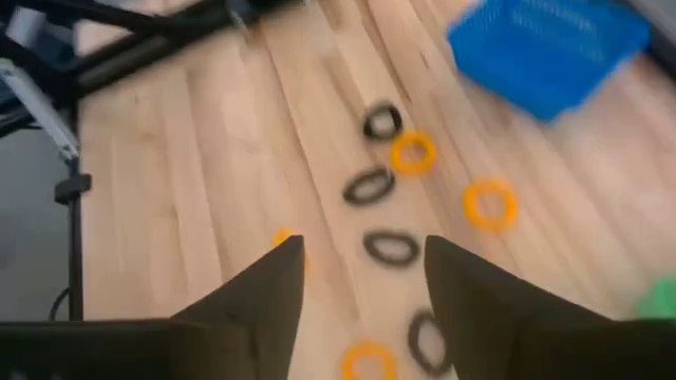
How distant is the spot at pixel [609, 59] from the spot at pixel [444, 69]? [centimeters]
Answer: 16.7
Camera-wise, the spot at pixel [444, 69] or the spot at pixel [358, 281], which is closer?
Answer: spot at pixel [358, 281]
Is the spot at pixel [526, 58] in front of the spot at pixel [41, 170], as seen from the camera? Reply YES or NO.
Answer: YES.
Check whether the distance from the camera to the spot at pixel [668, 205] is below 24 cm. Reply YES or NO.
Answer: NO.
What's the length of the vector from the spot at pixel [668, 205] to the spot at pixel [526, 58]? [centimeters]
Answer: 20.7
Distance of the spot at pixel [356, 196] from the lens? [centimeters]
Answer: 39.1
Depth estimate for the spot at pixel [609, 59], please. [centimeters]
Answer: 35.3
